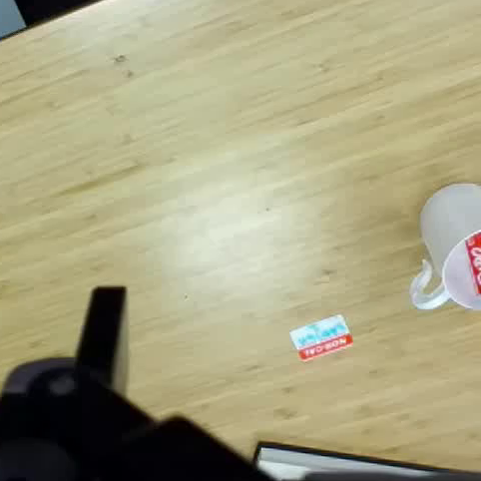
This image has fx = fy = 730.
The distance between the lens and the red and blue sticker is six hundred eighty-five millimetres.
